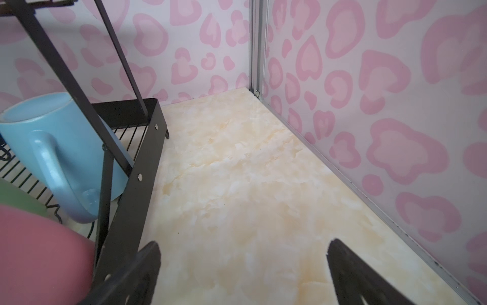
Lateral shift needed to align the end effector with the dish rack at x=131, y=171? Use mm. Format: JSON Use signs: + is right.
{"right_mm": -119}
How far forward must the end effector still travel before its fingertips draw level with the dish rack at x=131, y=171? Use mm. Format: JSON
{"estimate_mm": 90}
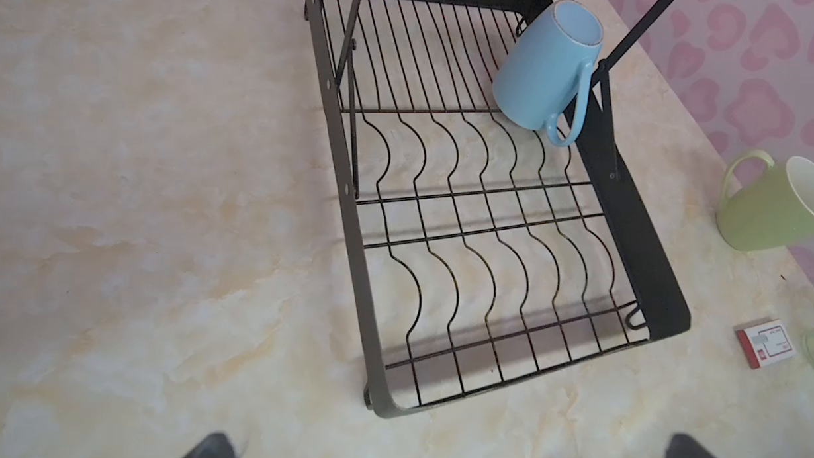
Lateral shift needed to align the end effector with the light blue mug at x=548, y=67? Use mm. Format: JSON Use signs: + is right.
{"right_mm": 98}
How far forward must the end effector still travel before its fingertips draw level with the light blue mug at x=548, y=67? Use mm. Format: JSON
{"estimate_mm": 373}
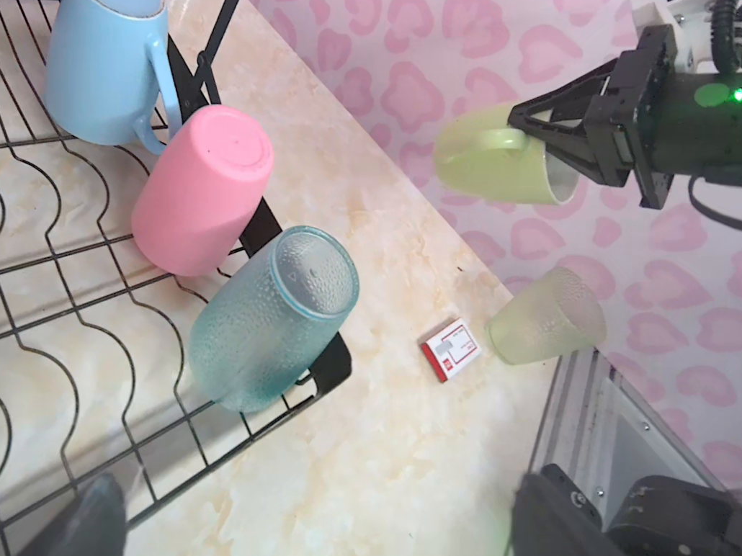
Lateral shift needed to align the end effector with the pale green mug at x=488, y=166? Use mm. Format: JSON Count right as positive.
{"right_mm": 135}
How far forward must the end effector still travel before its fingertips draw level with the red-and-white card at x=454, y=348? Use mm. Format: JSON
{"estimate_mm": 322}
